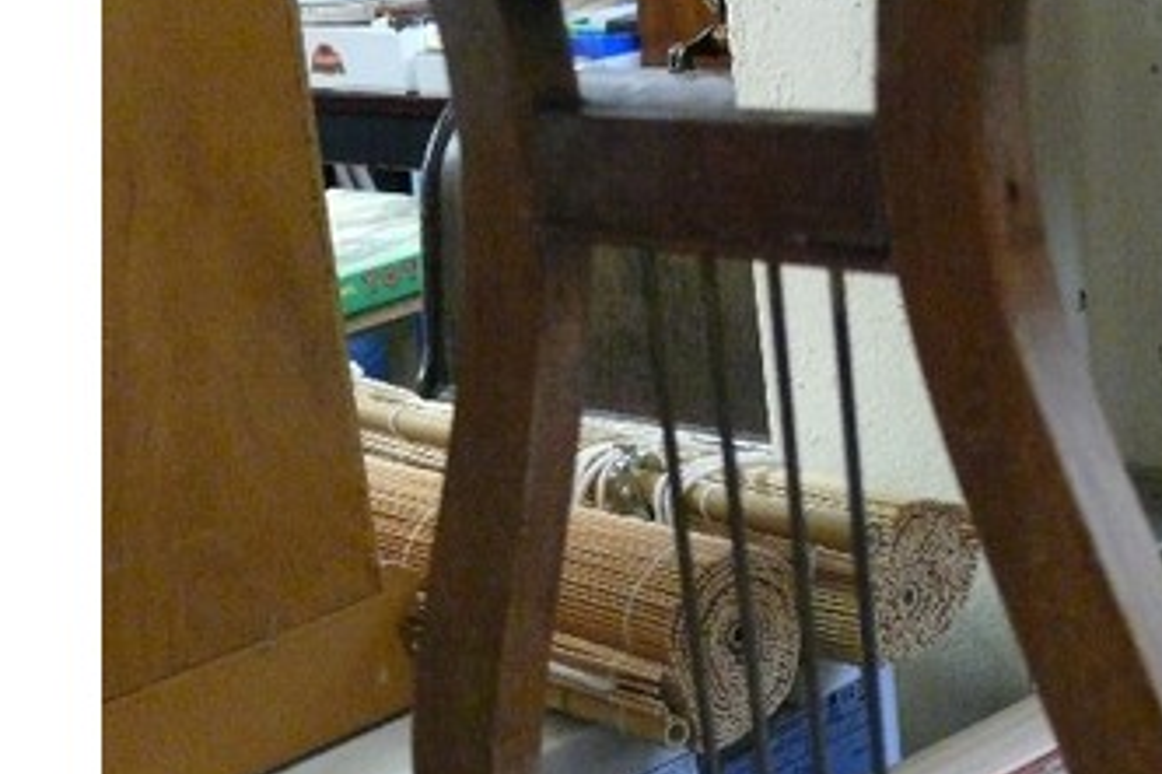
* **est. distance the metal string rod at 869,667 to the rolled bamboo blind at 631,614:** 52 centimeters
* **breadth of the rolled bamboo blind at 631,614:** 10 centimeters
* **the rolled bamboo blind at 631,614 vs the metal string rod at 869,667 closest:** The metal string rod
